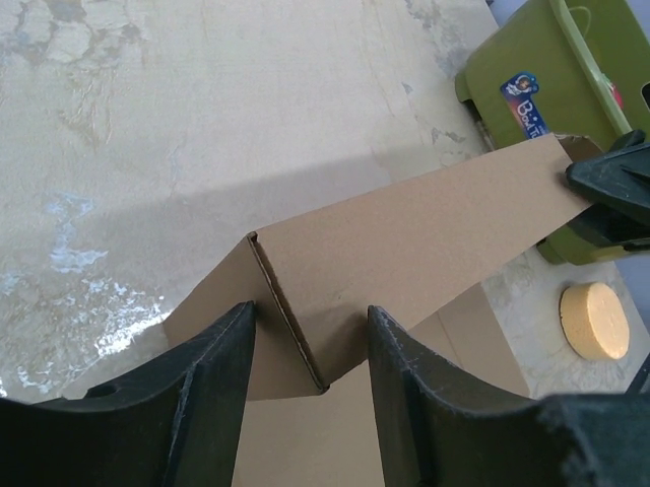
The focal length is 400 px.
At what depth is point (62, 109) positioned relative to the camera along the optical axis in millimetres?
286

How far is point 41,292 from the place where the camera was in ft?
0.815

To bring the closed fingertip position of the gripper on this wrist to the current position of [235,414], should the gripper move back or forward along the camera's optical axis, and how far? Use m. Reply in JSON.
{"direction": "back", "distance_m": 0.034}

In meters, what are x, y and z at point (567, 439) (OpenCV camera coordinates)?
(0.019, 0.016, 0.032)

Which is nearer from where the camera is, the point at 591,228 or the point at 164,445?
the point at 164,445

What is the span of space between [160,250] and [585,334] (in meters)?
0.529

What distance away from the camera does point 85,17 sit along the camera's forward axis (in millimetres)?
316

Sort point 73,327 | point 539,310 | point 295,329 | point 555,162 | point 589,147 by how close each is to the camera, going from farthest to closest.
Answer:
1. point 539,310
2. point 589,147
3. point 555,162
4. point 73,327
5. point 295,329

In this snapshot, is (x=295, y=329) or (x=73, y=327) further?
(x=73, y=327)

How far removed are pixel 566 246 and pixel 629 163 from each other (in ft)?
1.017

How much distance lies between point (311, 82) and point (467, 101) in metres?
0.276

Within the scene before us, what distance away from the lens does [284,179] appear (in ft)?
1.223

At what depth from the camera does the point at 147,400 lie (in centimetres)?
6.3

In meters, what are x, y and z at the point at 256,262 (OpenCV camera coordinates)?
(-0.027, 0.006, 0.141)

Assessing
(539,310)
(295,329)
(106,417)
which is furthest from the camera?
(539,310)

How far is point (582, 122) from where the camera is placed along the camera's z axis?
17.80 inches

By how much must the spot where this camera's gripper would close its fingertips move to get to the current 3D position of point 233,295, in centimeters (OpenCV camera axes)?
(-3.4, -0.4, 2.0)

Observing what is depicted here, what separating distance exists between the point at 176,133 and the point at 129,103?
41 mm

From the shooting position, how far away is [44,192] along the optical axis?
26.5 centimetres

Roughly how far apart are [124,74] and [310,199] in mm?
187

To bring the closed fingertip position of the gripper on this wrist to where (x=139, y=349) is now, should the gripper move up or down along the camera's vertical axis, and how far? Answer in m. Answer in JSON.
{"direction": "down", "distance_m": 0.046}

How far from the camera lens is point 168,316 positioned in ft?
0.931

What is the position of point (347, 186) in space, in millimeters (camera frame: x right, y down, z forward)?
(17, -63, 411)

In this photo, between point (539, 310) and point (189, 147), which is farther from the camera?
point (539, 310)

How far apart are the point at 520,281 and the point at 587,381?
0.568 ft

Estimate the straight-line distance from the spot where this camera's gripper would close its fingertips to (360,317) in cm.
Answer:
1.9

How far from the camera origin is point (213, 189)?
33.1 cm
